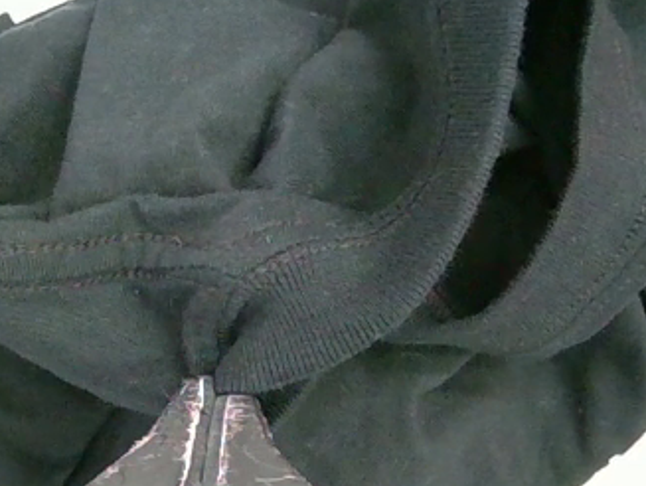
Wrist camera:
Prompt: Looking at this photo, what's the depth of the t-shirt at x=323, y=129 in cm? Use a full sentence.
Response: From the viewpoint of this photo, the t-shirt at x=323, y=129 is 15.3 centimetres away.

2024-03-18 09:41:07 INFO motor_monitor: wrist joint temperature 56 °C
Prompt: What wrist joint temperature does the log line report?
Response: 56 °C

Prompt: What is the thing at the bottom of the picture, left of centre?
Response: It is the tip of your own gripper, with worn, scuffed dark jaws.

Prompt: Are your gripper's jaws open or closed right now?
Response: Closed, or nearly so

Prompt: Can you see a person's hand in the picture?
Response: No

